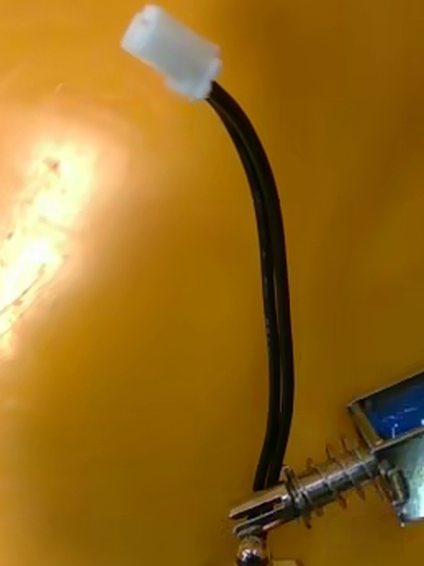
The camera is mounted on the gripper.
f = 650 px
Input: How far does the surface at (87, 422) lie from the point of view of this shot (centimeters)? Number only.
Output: 10.2
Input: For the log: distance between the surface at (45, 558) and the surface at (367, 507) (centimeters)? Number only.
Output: 5.5
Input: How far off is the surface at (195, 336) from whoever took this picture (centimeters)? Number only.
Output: 9.7
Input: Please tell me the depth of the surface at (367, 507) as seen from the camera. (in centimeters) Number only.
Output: 10.5
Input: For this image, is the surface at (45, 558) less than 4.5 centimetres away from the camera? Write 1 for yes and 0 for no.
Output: 0
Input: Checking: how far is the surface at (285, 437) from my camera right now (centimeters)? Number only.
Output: 9.9
